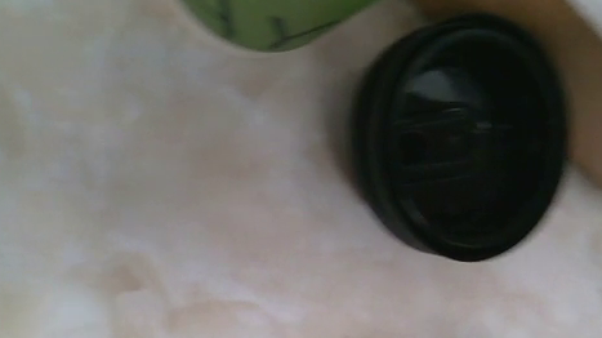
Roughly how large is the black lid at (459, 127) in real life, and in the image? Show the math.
Physical size ≈ 8.6 cm
Edge pixels: (459, 17), (459, 259)
Apparent size = 259 - 17 = 242 px
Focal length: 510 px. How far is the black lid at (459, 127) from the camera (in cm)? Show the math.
Distance from the camera = focal length · physical size / apparent size = 510 · 8.6 / 242 = 18.1 cm
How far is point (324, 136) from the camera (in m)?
0.199
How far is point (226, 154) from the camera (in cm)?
18.3
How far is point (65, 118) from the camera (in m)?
0.162
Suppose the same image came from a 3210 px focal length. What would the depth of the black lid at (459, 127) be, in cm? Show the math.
Distance from the camera = focal length · physical size / apparent size = 3210 · 8.6 / 242 = 114.1 cm
